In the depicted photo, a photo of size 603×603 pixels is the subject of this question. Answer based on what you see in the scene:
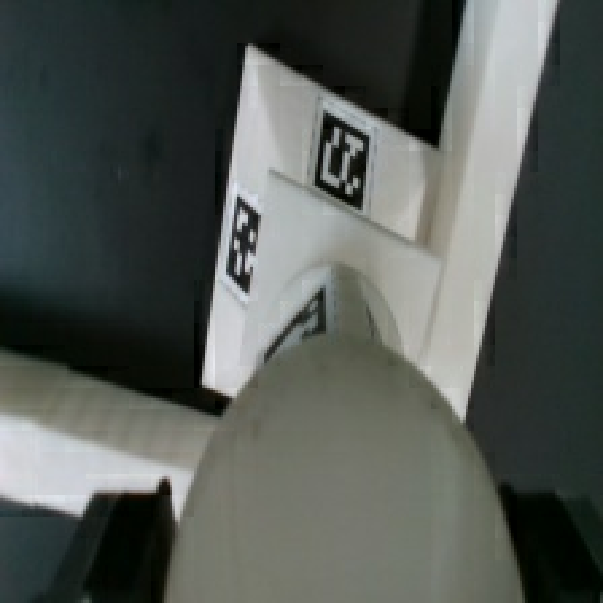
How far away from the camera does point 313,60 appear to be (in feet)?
0.589

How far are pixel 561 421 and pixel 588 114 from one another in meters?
0.087

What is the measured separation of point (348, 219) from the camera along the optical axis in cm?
13.1

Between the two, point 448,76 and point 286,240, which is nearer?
point 286,240

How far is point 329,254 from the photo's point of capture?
131mm

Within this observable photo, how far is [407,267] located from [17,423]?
0.163m

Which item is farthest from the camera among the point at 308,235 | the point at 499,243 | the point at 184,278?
the point at 184,278

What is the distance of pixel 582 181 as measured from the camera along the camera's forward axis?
0.195 m

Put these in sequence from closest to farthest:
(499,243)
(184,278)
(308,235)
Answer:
1. (308,235)
2. (499,243)
3. (184,278)

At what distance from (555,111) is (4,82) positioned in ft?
0.774

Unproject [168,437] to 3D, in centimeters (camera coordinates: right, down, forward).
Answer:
(-6.2, 3.6, 19.3)

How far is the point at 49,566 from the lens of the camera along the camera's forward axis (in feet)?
0.719

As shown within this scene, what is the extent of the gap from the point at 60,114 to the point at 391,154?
0.454 feet

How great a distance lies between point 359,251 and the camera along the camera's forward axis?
13.1 centimetres

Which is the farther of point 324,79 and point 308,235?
point 324,79

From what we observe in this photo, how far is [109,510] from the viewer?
90 millimetres

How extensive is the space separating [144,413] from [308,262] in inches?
4.22

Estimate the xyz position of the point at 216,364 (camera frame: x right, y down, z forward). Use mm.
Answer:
(-41, 18, 194)

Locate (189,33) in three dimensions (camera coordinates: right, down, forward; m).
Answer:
(-0.048, -0.061, 0.176)

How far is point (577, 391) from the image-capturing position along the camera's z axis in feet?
0.708

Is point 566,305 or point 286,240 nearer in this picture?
point 286,240

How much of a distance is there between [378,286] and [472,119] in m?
0.057

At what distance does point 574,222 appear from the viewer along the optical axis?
0.652 ft
